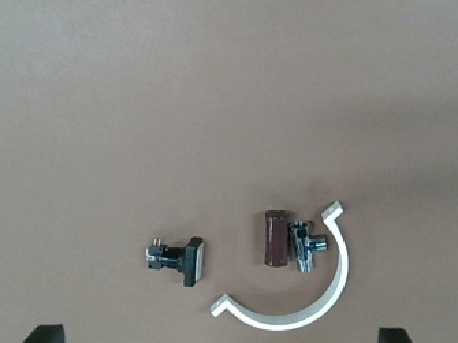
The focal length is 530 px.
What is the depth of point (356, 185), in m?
0.622
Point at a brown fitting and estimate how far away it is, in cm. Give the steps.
Position in the image: (279, 238)
Edge pixels: (277, 211), (277, 267)
Size in the image = 267 - 211 = 56 px
Physical size ≈ 6.5 cm
Distance = focal length * physical size / size in the image = 530 * 6.5 / 56 = 61.5 cm
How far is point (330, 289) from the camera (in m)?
0.638
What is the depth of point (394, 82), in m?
0.601
